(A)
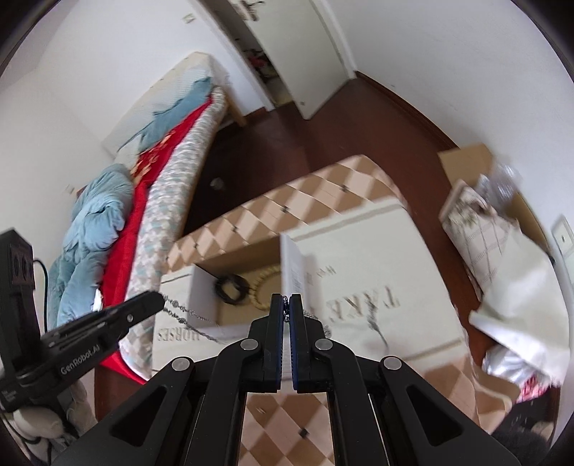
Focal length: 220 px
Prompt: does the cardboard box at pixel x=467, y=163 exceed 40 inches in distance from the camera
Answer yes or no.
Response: No

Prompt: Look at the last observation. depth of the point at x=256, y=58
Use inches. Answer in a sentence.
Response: Looking through the camera, the point at x=256, y=58 is about 116.3 inches away.

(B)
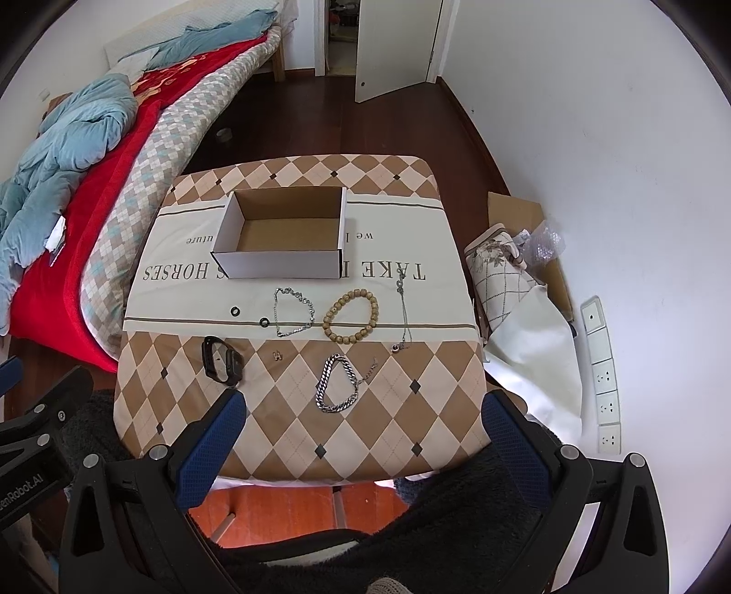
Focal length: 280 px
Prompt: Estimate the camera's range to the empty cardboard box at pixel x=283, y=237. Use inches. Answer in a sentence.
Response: The camera sees the empty cardboard box at pixel x=283, y=237 at a depth of 16.8 inches.

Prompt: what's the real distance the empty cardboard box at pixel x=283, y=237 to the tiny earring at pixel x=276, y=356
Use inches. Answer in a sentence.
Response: The 3D distance between the empty cardboard box at pixel x=283, y=237 and the tiny earring at pixel x=276, y=356 comes to 7.5 inches.

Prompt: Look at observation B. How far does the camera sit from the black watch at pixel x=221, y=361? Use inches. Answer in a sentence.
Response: Along the camera's viewing axis, the black watch at pixel x=221, y=361 is 13.7 inches out.

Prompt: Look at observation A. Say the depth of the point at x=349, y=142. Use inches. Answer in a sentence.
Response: Looking through the camera, the point at x=349, y=142 is about 44.9 inches away.

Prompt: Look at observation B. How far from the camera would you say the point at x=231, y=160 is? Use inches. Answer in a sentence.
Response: Along the camera's viewing axis, the point at x=231, y=160 is 44.6 inches out.

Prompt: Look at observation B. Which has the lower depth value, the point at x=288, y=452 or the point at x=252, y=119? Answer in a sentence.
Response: The point at x=288, y=452 and the point at x=252, y=119 differ in depth, and the closer of them is the point at x=288, y=452.

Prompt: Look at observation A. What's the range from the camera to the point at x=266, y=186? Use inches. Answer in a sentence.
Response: The camera is separated from the point at x=266, y=186 by 49.4 inches.

